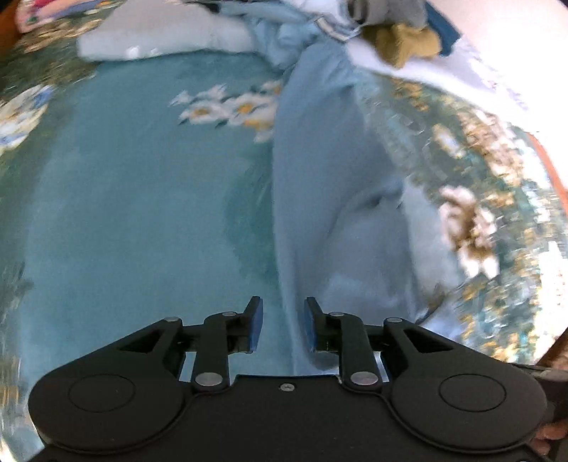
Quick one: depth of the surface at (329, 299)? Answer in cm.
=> 26.9
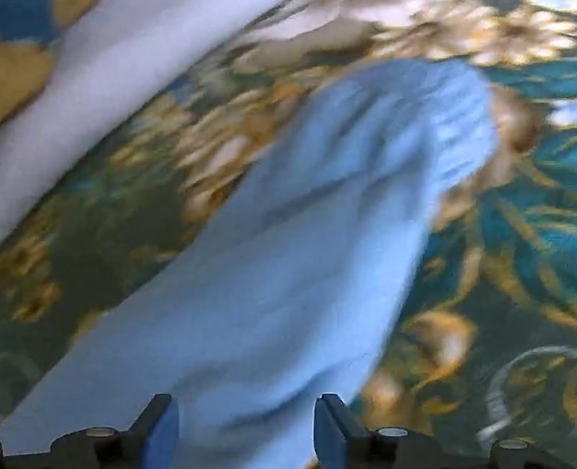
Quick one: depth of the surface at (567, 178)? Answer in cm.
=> 27.2
